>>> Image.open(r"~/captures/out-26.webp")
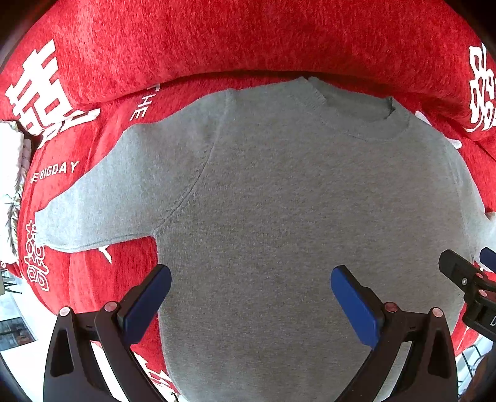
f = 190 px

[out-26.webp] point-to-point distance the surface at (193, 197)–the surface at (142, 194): 6.2 cm.
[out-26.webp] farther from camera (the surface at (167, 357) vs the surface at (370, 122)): The surface at (370, 122).
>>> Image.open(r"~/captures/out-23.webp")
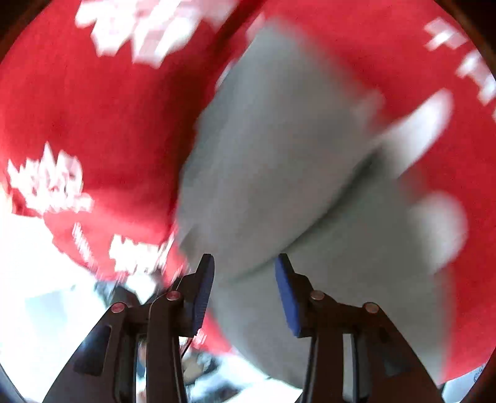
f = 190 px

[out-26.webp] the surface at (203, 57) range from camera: 17.5 cm.
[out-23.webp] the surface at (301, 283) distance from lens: 8.5 cm.
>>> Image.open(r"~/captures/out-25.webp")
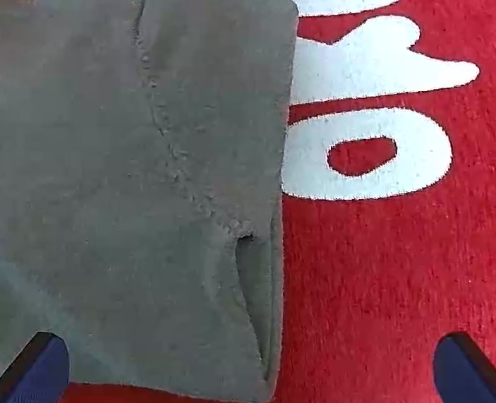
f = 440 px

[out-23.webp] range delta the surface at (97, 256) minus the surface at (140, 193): 23.5 cm.
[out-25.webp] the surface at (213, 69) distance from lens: 25.9 cm.
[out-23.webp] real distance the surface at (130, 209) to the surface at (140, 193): 7.2 cm.
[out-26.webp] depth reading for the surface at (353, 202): 17.5 cm.
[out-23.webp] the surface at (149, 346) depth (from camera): 4.6 cm.
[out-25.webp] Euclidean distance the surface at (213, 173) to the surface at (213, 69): 6.7 cm.
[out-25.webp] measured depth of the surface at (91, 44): 26.7 cm.
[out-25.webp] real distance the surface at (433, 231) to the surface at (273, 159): 12.6 cm.
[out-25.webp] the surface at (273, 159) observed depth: 25.4 cm.
